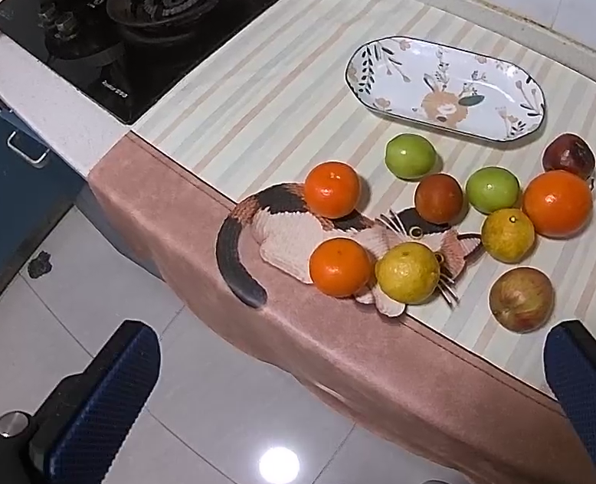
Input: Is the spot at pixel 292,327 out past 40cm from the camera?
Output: Yes.
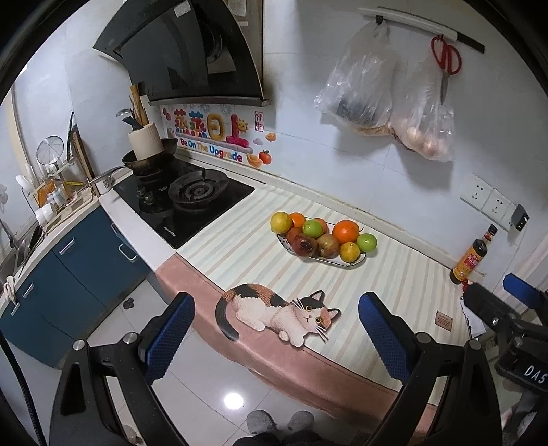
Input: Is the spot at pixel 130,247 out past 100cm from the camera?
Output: No.
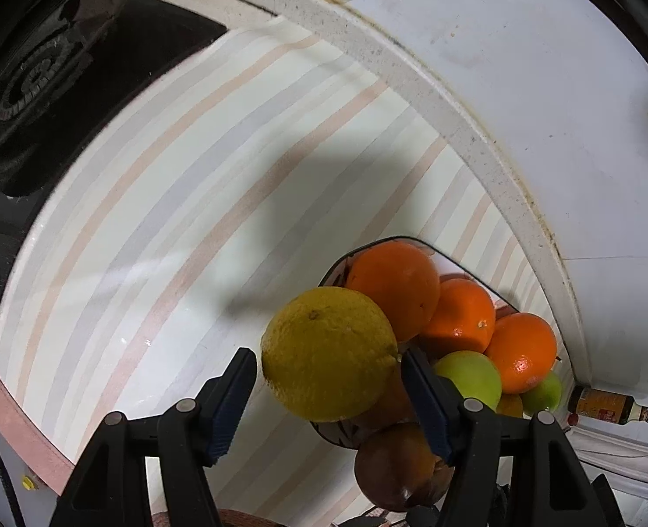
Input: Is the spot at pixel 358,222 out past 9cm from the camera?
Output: Yes.
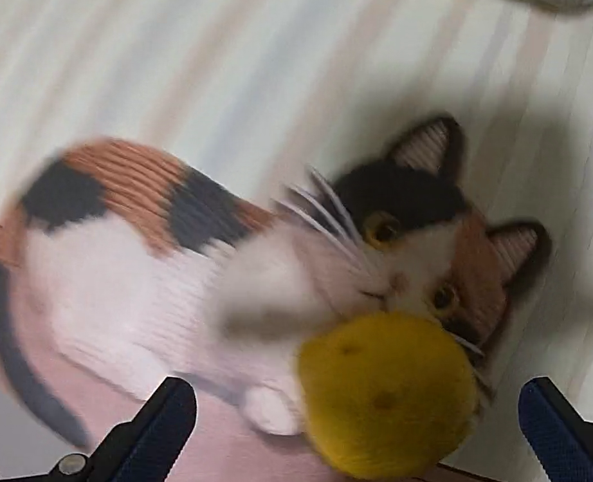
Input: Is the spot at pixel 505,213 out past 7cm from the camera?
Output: Yes.
